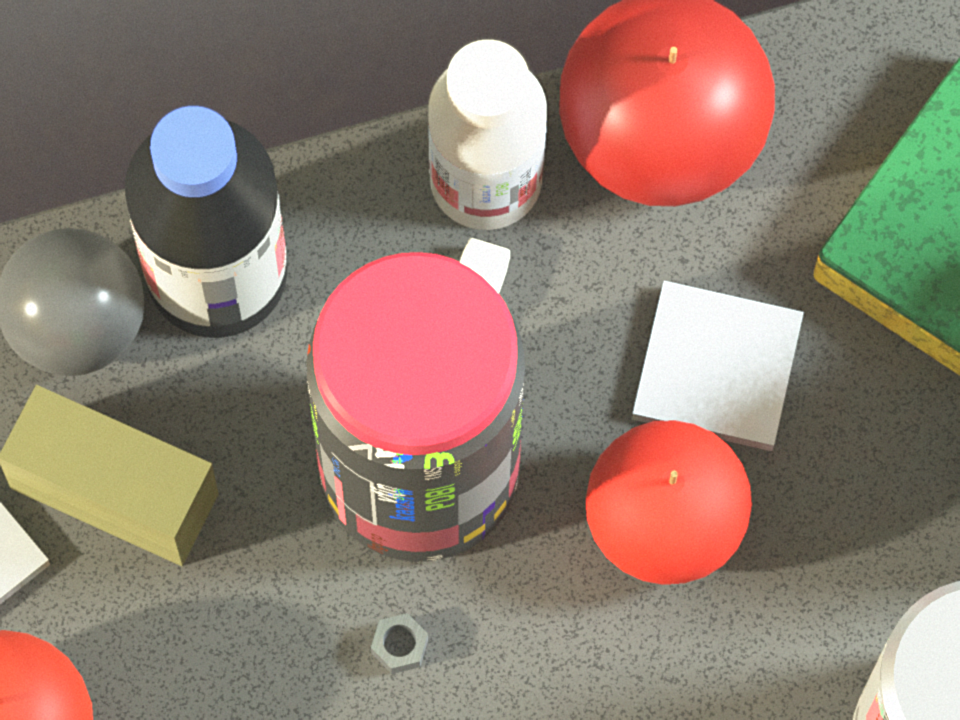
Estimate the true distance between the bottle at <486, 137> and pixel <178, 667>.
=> 0.23 metres
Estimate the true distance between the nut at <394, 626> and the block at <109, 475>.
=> 0.12 metres
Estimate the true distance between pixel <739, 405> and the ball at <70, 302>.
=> 0.26 metres
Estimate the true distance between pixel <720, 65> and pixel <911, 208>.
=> 0.10 metres
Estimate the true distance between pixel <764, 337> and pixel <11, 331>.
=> 0.29 metres
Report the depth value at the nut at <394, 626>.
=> 1.37 metres
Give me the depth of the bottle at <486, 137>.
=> 1.35 metres
